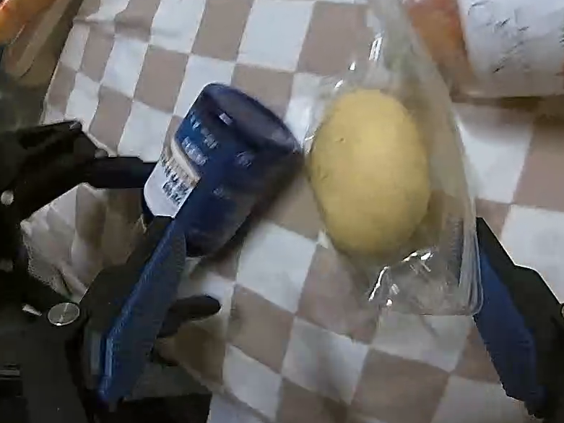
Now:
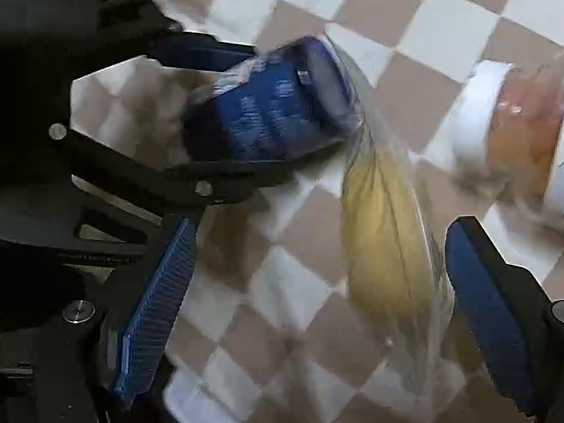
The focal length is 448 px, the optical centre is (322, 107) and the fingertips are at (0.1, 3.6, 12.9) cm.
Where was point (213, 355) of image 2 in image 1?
[225, 355]
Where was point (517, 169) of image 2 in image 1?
[450, 60]
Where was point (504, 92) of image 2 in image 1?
out of view
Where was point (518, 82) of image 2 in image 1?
out of view
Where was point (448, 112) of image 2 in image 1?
[377, 37]
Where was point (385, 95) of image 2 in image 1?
[316, 41]
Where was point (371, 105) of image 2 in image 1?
[305, 56]
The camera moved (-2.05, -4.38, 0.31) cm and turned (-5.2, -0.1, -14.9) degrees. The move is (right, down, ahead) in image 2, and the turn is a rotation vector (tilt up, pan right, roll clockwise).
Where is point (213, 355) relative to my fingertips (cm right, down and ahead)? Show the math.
Match in image 1: (225, 355)
Lens distortion: too large to triangulate
Estimated depth: about 21.8 cm
Right of the camera: about -6.1 cm
Down from the camera: about 13.9 cm
From the fingertips = (right, down, depth) - fingertips = (-6.1, 13.9, 21.8) - (0.1, 3.6, 12.9) = (-6.2, 10.3, 8.9) cm
Between the fingers? no
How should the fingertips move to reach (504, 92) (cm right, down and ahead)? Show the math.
Match in image 1: out of view, so can't triangulate
Estimated depth: about 14.5 cm
Right of the camera: about 6.3 cm
Down from the camera: about -0.5 cm
From the fingertips = (right, down, depth) - fingertips = (6.3, -0.5, 14.5) - (0.1, 3.6, 12.9) = (6.2, -4.1, 1.6) cm
Between the fingers? no
